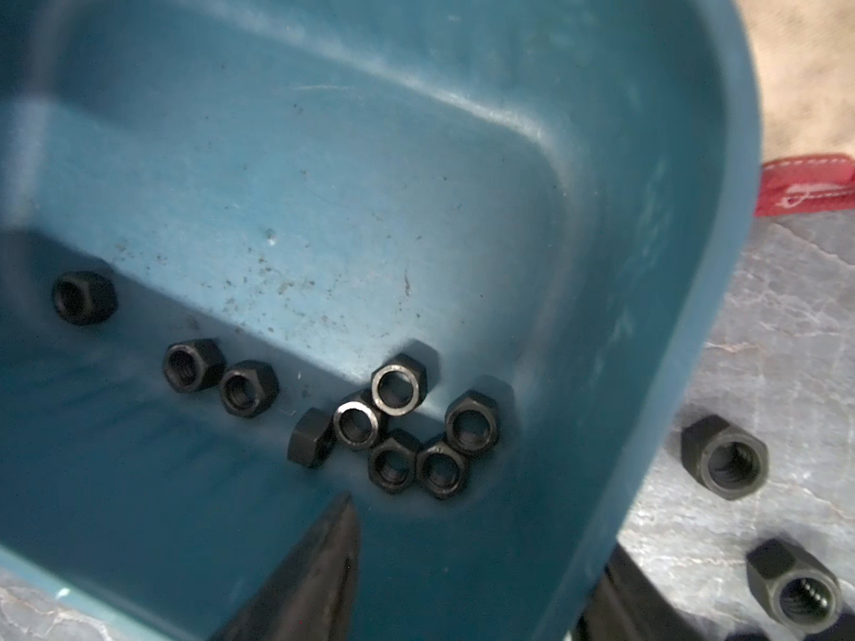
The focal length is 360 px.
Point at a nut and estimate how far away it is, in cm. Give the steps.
Location: (795, 586)
Endpoints: (767, 612), (818, 561)
Size in the image = √((818 − 767)² + (612 − 561)²) = 72 px
Physical size ≈ 2.2 cm
Distance = focal length × physical size ÷ size in the image = 360 × 2.2 ÷ 72 = 11.0 cm
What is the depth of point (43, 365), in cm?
13.5
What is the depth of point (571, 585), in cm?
6.6
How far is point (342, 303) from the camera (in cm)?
13.1
